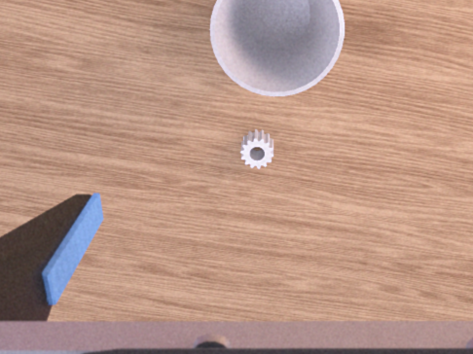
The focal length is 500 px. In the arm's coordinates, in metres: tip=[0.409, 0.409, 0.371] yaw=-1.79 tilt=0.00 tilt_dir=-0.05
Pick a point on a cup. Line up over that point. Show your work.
Cup: pixel (276, 29)
Spot straight below the gripper: (280, 13)
Error right in the image ≈ -0.002 m
Error up in the image ≈ -0.012 m
Image right, in the arm's axes = (cos(yaw), sin(yaw)) = (cos(-1.79), sin(-1.79)) = (-0.217, -0.976)
Image up, in the arm's axes = (-sin(yaw), cos(yaw)) = (0.976, -0.217)
Move = error right × image right + error up × image up = -0.002 × (-0.217, -0.976) + (-0.012) × (0.976, -0.217) = (-0.011, 0.005) m
New position = tip + move = (0.409, 0.409) + (-0.011, 0.005) = (0.398, 0.414) m
Length of the move = √((-0.011)² + 0.005²) = 0.012 m
Lined up before the move (within 0.02 m)? 0.012 < 0.02, so yes
